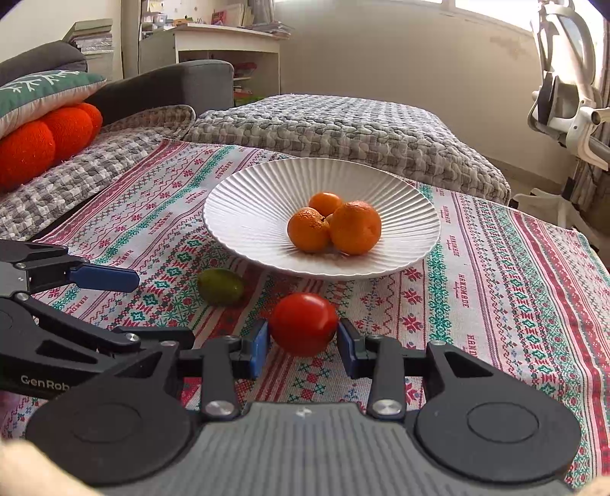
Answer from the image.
- camera-to-pixel [541, 265] distance: 244 millimetres
- point-to-point distance pixel [541, 265]–pixel [254, 300]: 317 millimetres
- estimated 3D distance, pixel [426, 149] to pixel [395, 242]: 253 millimetres
- pixel [395, 242] depth from viewpoint: 227 millimetres
